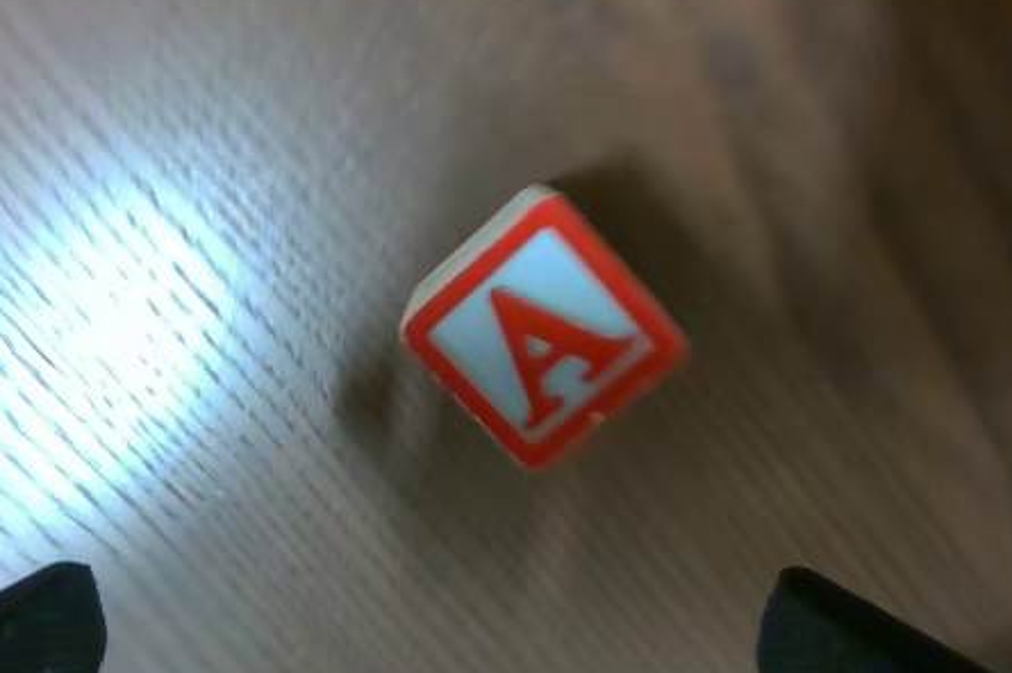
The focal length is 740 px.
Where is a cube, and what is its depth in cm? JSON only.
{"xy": [537, 328], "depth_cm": 10.3}
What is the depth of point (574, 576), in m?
0.146
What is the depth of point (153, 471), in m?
0.147
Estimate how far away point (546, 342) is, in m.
0.104
